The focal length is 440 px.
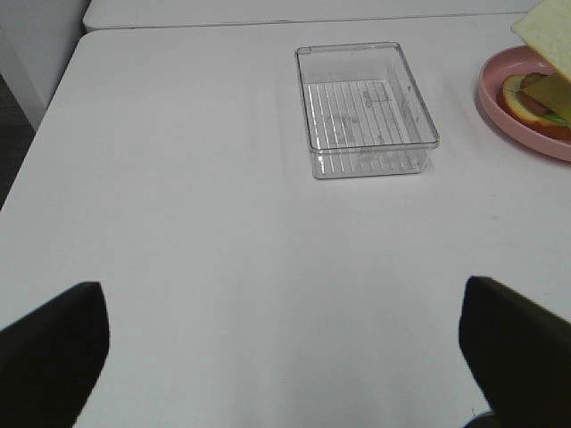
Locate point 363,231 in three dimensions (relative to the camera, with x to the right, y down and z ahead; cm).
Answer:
(7.9, 3.6, 43.3)

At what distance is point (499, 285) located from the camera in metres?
0.11

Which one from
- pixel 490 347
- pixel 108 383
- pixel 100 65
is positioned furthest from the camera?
pixel 100 65

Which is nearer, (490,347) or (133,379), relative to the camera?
(490,347)

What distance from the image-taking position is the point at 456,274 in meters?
0.40

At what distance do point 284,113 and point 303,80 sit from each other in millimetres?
70

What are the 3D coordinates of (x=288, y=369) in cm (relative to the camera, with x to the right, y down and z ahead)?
(0.4, 13.8, 34.8)

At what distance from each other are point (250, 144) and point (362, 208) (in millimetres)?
154

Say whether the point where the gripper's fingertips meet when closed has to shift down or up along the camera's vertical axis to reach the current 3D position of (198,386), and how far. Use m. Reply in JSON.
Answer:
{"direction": "down", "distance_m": 0.116}

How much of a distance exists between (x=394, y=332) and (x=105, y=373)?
0.767 feet

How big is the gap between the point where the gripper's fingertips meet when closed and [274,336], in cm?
25.9

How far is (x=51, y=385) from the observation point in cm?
9.3

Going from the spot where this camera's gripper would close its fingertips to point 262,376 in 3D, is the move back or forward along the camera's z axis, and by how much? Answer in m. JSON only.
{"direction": "forward", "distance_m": 0.224}

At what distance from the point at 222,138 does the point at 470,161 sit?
284 millimetres

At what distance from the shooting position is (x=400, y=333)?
36.6 centimetres

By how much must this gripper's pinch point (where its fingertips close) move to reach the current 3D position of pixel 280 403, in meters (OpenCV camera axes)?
(-0.002, 0.125, 0.211)

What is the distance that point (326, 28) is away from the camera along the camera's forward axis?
67.9 cm

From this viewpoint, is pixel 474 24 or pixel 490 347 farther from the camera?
pixel 474 24

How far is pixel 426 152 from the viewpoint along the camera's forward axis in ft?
1.51

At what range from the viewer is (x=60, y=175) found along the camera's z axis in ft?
1.60

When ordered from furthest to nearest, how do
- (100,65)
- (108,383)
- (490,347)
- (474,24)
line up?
1. (474,24)
2. (100,65)
3. (108,383)
4. (490,347)

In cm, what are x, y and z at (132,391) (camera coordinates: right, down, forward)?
(-11.5, 15.1, 33.9)

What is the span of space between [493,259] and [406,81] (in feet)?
0.76

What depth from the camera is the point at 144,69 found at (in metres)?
0.62

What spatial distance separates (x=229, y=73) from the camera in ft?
1.99

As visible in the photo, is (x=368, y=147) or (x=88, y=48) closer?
(x=368, y=147)

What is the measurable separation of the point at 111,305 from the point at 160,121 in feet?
0.80
